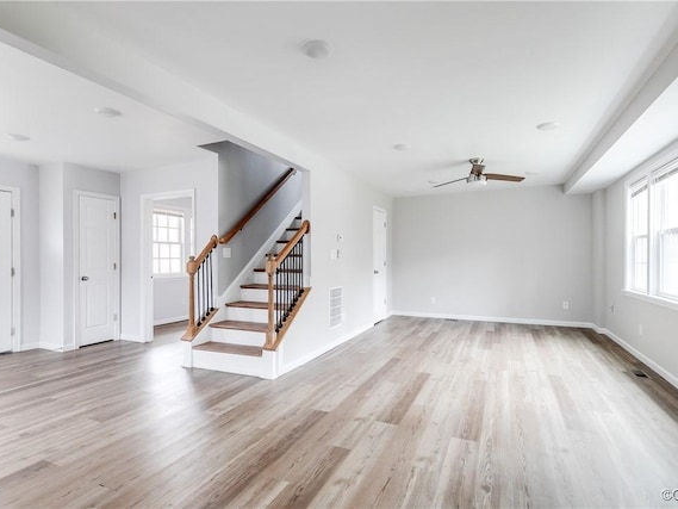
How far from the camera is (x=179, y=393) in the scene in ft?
11.0

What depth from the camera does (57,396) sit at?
10.9 feet

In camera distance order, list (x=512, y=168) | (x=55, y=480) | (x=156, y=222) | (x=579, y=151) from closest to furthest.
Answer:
(x=55, y=480), (x=579, y=151), (x=512, y=168), (x=156, y=222)

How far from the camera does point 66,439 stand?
2.55 m

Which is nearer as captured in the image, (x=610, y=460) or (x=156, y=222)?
(x=610, y=460)

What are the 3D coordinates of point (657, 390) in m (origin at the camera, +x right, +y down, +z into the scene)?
(2.94, 1.25, 3.19)

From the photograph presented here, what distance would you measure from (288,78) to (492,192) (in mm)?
5285

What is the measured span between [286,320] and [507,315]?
179 inches

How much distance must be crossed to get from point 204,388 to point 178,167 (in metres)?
3.23

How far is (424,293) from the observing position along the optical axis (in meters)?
7.27

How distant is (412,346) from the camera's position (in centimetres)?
499

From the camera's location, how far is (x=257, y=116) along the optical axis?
3.27 meters

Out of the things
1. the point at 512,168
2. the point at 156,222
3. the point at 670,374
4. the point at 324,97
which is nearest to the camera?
the point at 324,97

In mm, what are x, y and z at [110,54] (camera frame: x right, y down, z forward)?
(-1316, -1155, 2137)

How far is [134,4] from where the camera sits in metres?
1.84

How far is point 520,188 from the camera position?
6.47m

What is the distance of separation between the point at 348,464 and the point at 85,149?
460 cm

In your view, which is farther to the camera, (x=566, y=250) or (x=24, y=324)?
(x=566, y=250)

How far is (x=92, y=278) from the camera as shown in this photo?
538cm

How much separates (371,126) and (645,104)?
2147 millimetres

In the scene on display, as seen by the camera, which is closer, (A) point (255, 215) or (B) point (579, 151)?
(B) point (579, 151)

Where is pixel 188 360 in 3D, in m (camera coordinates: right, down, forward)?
(-1.69, 1.20, 4.15)

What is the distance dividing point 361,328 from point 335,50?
442cm
